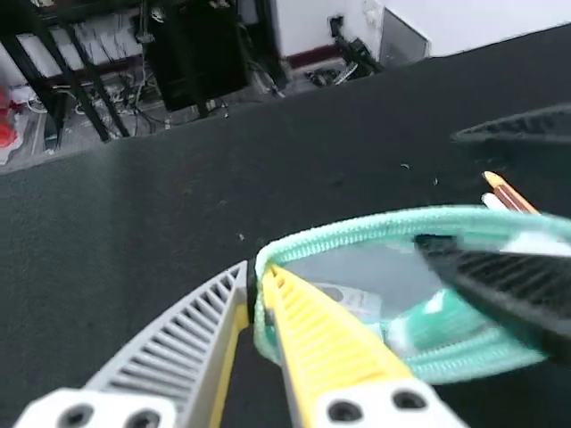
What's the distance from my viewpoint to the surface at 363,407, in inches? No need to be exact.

3 in

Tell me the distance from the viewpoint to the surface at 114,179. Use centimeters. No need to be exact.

36 cm

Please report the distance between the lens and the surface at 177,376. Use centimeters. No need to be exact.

9 cm

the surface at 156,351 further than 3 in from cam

yes

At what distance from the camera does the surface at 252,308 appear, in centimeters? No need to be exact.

13 cm

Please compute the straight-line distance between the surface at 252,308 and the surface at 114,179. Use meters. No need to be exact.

0.27 m

